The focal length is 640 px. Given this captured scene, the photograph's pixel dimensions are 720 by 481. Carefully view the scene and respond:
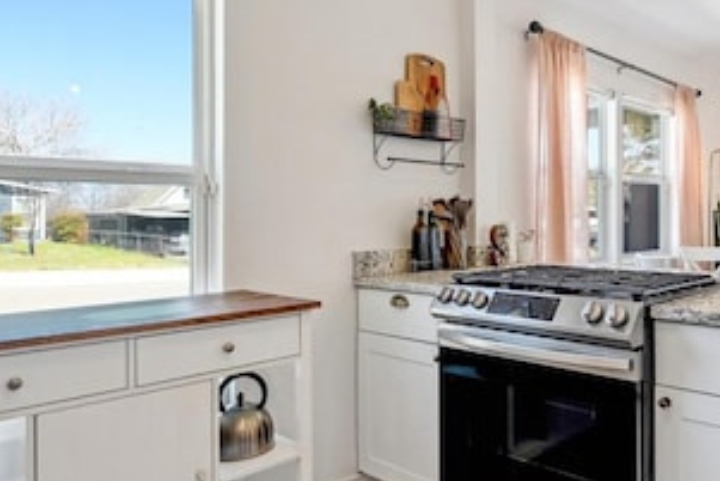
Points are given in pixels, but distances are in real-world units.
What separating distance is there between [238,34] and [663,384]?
186 centimetres

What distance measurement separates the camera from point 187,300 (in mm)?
2226

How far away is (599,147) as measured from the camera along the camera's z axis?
4.13m

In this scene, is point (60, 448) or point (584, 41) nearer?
point (60, 448)

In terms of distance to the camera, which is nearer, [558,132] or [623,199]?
[558,132]

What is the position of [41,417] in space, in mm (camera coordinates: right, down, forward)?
(-700, 401, 1671)

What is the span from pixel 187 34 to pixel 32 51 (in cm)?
48

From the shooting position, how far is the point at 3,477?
1.84 metres

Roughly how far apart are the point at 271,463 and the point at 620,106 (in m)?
3.36

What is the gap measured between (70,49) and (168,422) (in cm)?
120

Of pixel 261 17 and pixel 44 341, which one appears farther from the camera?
pixel 261 17

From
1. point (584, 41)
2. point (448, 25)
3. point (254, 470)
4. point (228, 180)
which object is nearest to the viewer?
point (254, 470)

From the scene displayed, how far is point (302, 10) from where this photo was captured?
2.58 m

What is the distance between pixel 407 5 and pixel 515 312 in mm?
1627

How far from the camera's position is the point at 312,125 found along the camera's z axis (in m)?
2.62

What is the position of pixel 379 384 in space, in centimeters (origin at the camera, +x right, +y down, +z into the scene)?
(10, 57, 265)

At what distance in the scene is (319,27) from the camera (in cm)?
263

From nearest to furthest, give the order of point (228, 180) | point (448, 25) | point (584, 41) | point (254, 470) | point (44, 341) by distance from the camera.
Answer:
1. point (44, 341)
2. point (254, 470)
3. point (228, 180)
4. point (448, 25)
5. point (584, 41)

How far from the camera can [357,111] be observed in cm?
275

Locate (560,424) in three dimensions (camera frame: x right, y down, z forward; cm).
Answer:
(62, 56, 190)

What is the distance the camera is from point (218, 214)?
2416mm

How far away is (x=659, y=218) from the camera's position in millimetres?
4653

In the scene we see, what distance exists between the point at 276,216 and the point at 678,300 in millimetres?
1477
